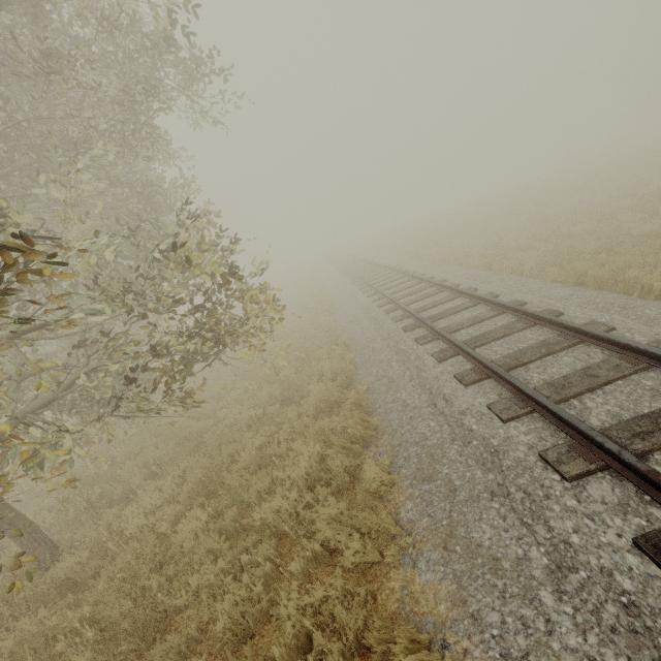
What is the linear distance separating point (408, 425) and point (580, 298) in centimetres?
484

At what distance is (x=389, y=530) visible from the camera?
3.85 metres

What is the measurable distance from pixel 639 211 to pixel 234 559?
51.7 ft

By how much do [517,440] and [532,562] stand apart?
53.3 inches

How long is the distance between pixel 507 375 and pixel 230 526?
4734mm

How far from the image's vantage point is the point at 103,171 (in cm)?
652

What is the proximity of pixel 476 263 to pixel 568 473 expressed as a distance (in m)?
10.6

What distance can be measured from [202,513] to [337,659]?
130 inches

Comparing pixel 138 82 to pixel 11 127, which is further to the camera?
pixel 138 82

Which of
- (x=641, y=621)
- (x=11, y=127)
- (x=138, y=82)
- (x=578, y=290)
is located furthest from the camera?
(x=578, y=290)

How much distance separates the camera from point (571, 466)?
10.7 feet

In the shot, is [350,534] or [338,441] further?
[338,441]

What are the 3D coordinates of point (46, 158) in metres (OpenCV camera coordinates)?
(-4.03, -2.45, 4.70)

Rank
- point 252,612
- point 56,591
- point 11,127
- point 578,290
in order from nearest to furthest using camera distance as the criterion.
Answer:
1. point 252,612
2. point 56,591
3. point 11,127
4. point 578,290

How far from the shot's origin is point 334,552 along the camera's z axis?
426cm

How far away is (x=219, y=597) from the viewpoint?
140 inches

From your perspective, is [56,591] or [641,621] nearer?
[641,621]

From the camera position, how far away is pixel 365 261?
24.2 metres

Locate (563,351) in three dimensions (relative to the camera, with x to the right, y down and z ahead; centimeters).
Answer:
(364, 33, 517)

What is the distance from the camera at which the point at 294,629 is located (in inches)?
126

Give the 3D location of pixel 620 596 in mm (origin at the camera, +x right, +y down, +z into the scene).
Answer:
(2049, 1881, 2338)

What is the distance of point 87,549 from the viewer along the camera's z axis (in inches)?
210

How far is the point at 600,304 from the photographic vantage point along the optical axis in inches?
251
